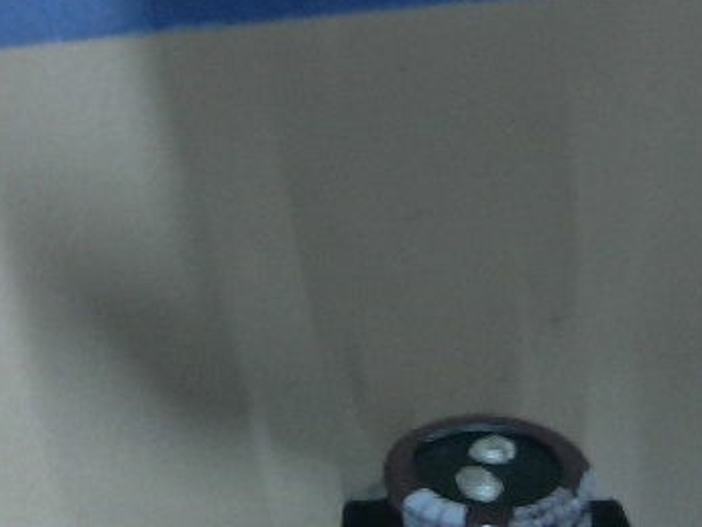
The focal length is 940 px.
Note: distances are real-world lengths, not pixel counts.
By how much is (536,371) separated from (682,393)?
1.08 inches

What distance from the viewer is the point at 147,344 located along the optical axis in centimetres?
16.7

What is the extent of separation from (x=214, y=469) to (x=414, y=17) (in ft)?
0.291

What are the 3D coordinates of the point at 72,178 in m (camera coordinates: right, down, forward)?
(-0.046, -0.014, 0.157)

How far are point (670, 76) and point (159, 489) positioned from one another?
4.57 inches

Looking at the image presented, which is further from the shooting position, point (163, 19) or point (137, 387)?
point (137, 387)

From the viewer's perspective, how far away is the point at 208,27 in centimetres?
14.8

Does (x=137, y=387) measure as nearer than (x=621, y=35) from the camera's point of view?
No

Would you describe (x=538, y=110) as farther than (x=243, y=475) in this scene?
No

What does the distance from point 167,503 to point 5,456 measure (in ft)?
0.099

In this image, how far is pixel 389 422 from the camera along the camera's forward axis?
17.2cm

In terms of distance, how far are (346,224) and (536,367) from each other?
1.68 inches

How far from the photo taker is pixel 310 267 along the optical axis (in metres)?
0.162

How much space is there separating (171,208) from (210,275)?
13mm

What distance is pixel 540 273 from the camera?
0.161 meters

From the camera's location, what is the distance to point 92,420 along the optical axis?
173mm

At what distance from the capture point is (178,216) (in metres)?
0.159

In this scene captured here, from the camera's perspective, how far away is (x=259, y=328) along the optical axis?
16.6 centimetres

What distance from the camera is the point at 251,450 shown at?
174mm

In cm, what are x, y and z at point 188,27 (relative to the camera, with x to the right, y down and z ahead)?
(-2.6, -3.7, 14.8)

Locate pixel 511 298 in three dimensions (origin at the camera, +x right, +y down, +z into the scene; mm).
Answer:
(28, 6, 163)
